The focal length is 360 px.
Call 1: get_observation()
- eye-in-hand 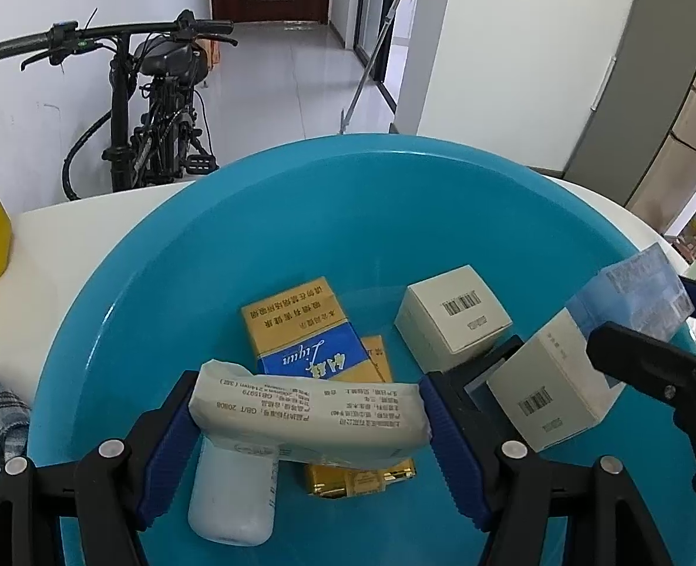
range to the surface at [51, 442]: 8.2 cm
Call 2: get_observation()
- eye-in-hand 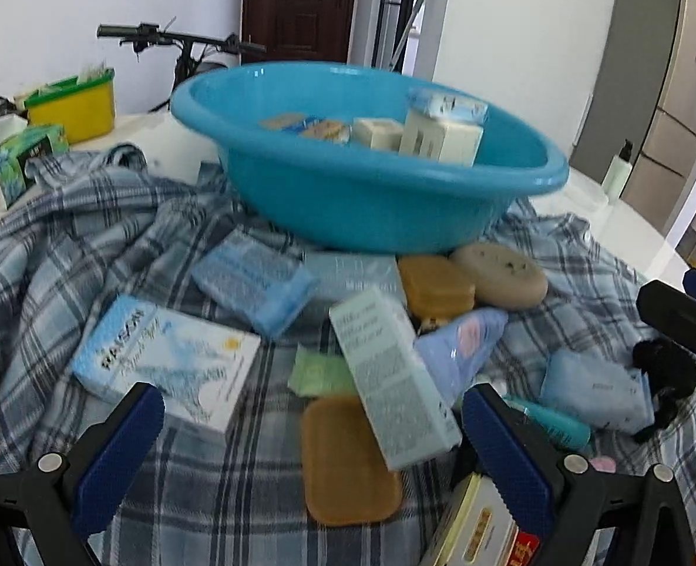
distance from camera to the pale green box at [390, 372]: 14.7 cm
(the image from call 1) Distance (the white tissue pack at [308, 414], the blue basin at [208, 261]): 10.5 cm
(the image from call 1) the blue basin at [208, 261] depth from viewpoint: 17.2 cm
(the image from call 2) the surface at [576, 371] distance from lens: 19.0 cm
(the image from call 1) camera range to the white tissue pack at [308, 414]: 10.0 cm
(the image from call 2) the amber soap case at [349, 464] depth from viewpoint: 14.3 cm
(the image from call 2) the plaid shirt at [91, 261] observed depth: 17.9 cm
